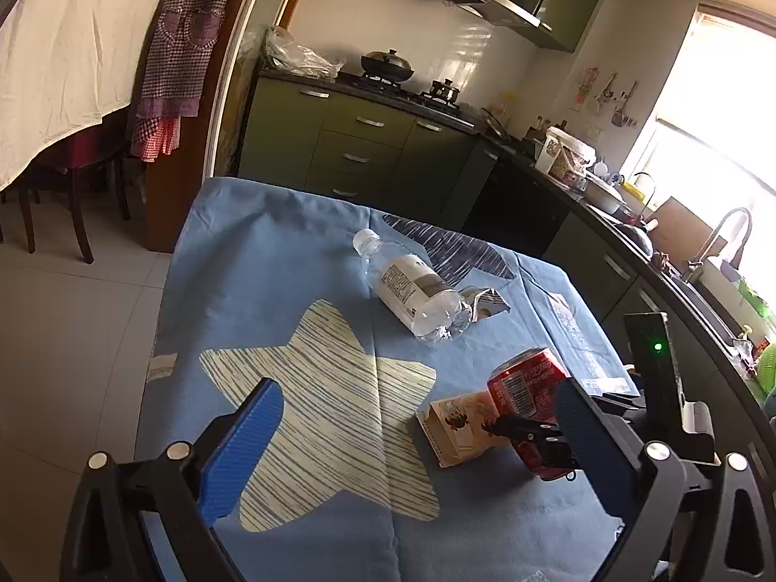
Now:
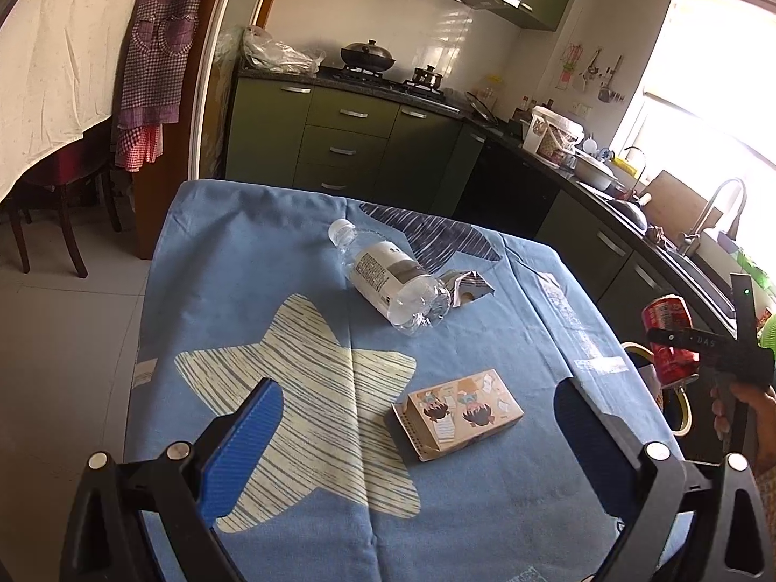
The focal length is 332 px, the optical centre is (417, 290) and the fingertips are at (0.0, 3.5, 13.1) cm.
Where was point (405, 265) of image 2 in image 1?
[431, 279]
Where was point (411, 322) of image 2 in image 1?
[433, 334]
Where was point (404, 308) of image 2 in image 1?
[428, 321]
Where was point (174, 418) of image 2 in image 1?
[196, 415]
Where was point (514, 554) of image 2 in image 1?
[523, 558]
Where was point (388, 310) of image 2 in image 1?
[412, 322]
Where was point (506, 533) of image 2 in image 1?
[516, 538]
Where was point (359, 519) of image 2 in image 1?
[382, 520]
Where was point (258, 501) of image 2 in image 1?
[283, 501]
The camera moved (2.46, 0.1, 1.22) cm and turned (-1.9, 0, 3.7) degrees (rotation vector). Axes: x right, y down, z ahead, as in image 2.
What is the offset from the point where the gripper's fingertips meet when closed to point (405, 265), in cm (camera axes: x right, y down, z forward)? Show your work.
Match in image 1: (431, 279)
Lens distortion: small
Without the rotation = (431, 279) rotated by (1.9, 0, -3.7) degrees = (430, 267)
Shift in x = 430 - 405 = 25 px
Pixels from centre = 430 - 417 = 13 px
Depth = (focal length * move right - pixels from centre * move ahead) / shift = (332 * 2.46 - 13 * 1.22) / 25 = (816.72 - 15.86) / 25 = 800.86 / 25 = 32.0 cm
Right of the camera = (x - centre x) * depth / focal length = (405 - 417) * 32.0 / 332 = -1.2 cm
Down from the camera = (y - centre y) * depth / focal length = (265 - 290) * 32.0 / 332 = -2.4 cm
From the fingertips = (right, down, depth) - fingertips = (-1.2, -2.4, 32.0) - (0.0, 3.5, 13.1) = (-1.2, -5.9, 18.9) cm
Is that point where the fingertips would close? no
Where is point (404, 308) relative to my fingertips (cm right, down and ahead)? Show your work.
Match in image 1: (428, 321)
Lens distortion: small
Without the rotation = (428, 321) rotated by (1.9, 0, -3.7) degrees = (430, 309)
Shift in x = 430 - 404 = 26 px
Pixels from centre = 430 - 417 = 13 px
Depth = (focal length * move right - pixels from centre * move ahead) / shift = (332 * 2.46 - 13 * 1.22) / 26 = (816.72 - 15.86) / 26 = 800.86 / 26 = 30.8 cm
Right of the camera = (x - centre x) * depth / focal length = (404 - 417) * 30.8 / 332 = -1.2 cm
Down from the camera = (y - centre y) * depth / focal length = (308 - 290) * 30.8 / 332 = 1.7 cm
From the fingertips = (right, down, depth) - fingertips = (-1.2, 1.7, 30.8) - (0.0, 3.5, 13.1) = (-1.2, -1.8, 17.7) cm
Is that point where the fingertips would close? no
